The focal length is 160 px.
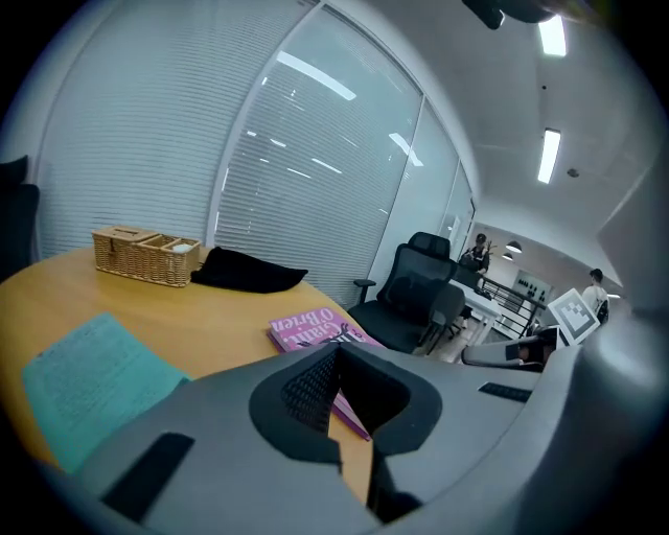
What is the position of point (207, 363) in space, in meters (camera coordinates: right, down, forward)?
(-0.180, 0.135, 0.163)

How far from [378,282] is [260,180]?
45.46 inches

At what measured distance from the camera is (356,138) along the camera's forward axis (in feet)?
2.41

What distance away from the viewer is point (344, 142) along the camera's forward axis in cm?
71.2

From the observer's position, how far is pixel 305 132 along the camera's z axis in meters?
0.59

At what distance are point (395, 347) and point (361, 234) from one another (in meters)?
0.73

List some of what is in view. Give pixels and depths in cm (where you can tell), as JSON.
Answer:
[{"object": "teal book", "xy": [90, 381]}, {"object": "pink book", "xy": [314, 329], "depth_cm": 27.3}]

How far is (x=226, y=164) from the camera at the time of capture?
18.81 inches

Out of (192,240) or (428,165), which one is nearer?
(192,240)

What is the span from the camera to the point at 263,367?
0.213 ft

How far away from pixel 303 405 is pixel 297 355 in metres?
0.03

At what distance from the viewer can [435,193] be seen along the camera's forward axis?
1.40 meters

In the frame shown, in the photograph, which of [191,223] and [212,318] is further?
[191,223]

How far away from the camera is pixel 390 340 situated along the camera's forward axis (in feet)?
2.81

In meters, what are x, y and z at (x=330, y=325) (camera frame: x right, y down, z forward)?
(-0.011, 0.117, 0.300)

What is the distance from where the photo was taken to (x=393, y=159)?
0.93 m

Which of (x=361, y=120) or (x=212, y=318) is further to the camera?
(x=361, y=120)

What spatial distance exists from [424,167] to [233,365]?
1684mm
